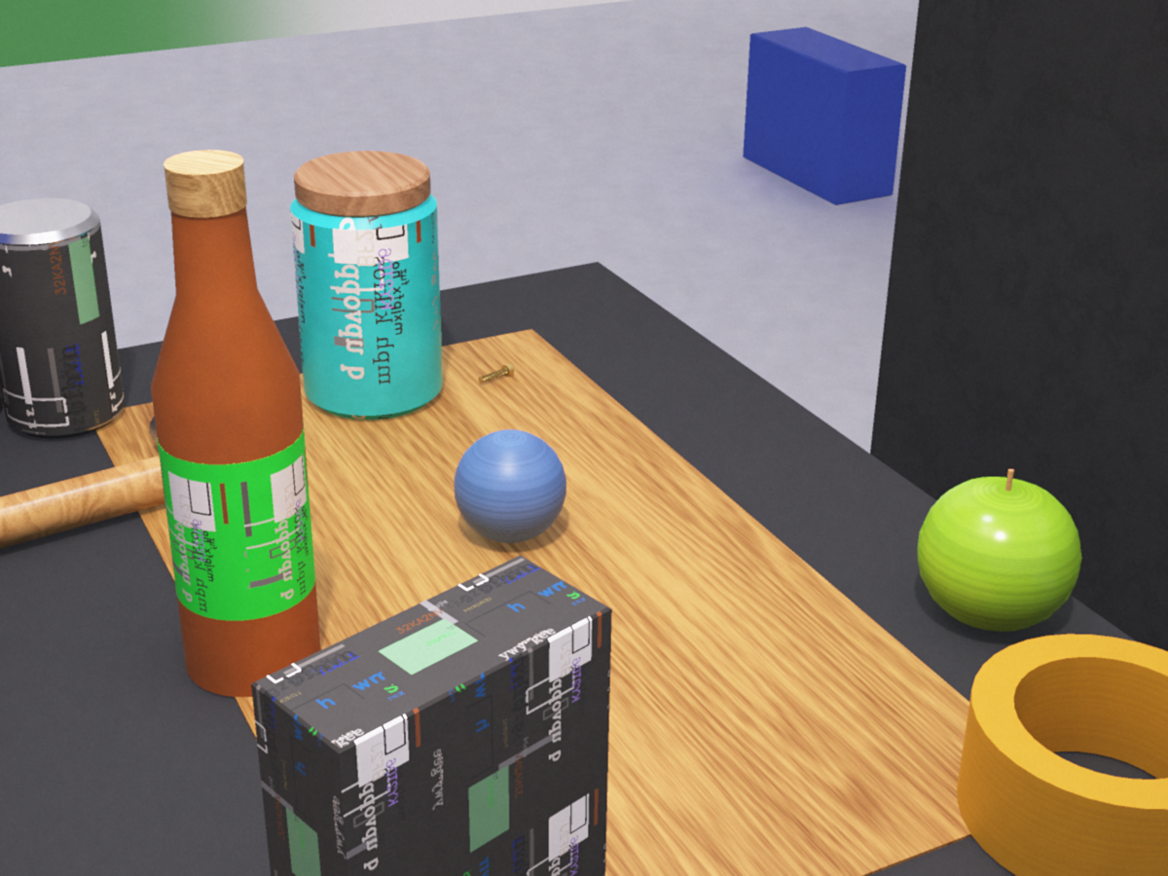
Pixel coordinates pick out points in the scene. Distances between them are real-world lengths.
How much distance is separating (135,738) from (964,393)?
0.779 meters

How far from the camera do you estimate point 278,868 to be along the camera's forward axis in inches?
17.52

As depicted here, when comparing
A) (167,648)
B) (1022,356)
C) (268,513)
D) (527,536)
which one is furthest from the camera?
(1022,356)

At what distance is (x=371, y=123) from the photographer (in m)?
4.473

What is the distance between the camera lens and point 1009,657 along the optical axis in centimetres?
64.9

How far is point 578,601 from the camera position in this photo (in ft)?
1.494

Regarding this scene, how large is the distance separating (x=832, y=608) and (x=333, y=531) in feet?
0.836

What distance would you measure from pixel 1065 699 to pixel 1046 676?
0.017m

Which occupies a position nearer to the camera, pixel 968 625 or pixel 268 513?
pixel 268 513

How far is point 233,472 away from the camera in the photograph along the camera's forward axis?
0.647 m

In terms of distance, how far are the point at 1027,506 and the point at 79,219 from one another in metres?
0.518

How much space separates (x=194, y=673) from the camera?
2.308 ft

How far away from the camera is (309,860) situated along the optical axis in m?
0.429

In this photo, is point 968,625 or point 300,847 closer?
point 300,847

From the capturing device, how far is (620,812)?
2.083 feet

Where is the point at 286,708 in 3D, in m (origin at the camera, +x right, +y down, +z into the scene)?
(-0.076, 0.069, 0.410)

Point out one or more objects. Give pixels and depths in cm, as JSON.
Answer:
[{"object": "can", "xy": [56, 320], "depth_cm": 87.2}, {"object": "bolt", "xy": [504, 371], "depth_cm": 98.2}]

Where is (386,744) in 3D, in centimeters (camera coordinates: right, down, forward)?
(-5.0, 7.7, 40.6)
